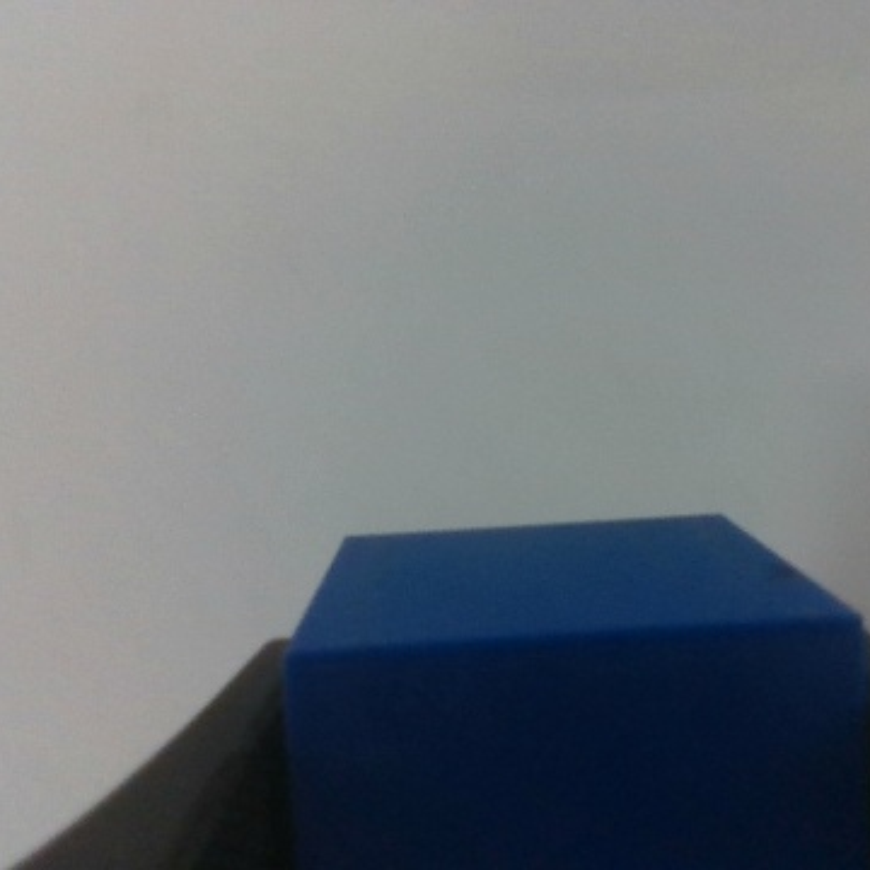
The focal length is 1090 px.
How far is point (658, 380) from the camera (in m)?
0.344
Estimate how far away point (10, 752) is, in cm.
33.2
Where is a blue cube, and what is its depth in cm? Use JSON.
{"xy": [576, 687], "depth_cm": 10.7}
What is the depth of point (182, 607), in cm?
33.6
